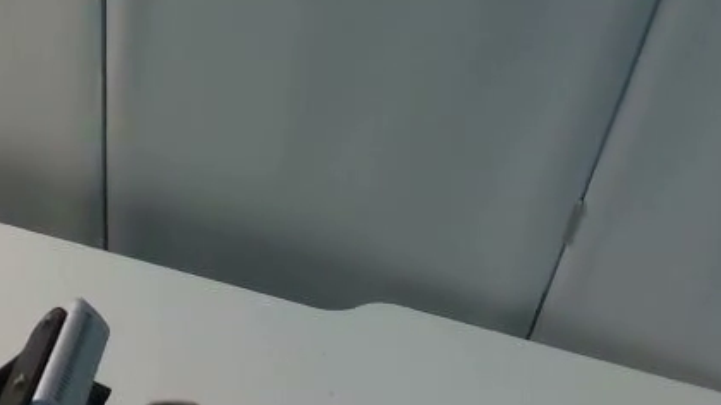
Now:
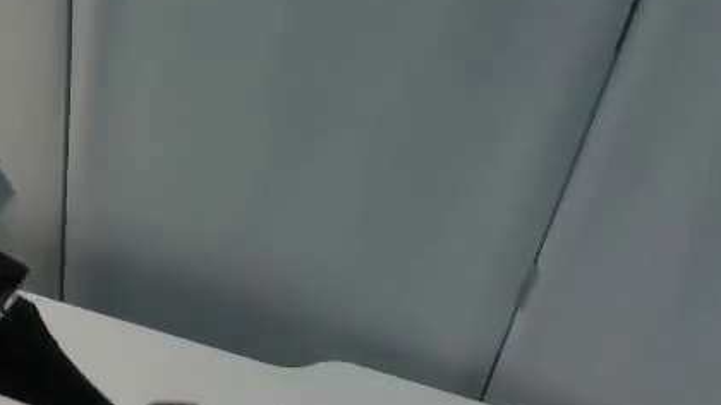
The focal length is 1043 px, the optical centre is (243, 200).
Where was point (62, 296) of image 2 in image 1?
[106, 240]
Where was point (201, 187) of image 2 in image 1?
[242, 131]
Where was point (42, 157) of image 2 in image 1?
[81, 105]
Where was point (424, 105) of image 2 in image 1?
[467, 40]
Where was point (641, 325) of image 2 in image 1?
[692, 258]
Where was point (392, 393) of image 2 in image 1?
[438, 332]
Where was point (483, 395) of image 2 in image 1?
[531, 330]
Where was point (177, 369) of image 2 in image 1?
[223, 313]
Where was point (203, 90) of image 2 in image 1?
[241, 32]
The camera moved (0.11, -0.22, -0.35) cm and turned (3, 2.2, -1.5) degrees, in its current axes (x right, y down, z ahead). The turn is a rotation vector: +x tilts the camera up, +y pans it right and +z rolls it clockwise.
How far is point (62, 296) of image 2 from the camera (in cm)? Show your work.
In image 1: (106, 240)
Lens distortion: small
Without the rotation = (106, 240) rotated by (-3, -2.2, 1.5) degrees = (63, 291)
Parallax in y = 291 - 296 = -5 px, too small to triangulate
Depth ≈ 101.5 cm
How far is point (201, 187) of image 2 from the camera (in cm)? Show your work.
In image 1: (242, 131)
Lens distortion: small
Without the rotation = (242, 131) rotated by (-3, -2.2, 1.5) degrees = (203, 185)
Parallax in x = 203 - 201 = 2 px, too small to triangulate
Depth ≈ 88.4 cm
